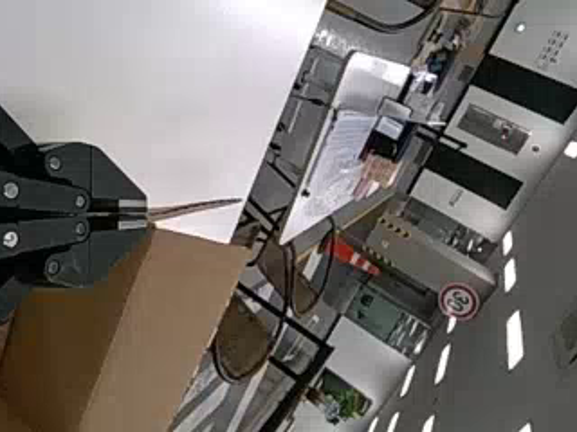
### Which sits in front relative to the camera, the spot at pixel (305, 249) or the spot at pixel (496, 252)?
The spot at pixel (305, 249)

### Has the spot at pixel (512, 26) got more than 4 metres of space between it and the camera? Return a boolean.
True

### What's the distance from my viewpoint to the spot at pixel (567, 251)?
4.96 metres

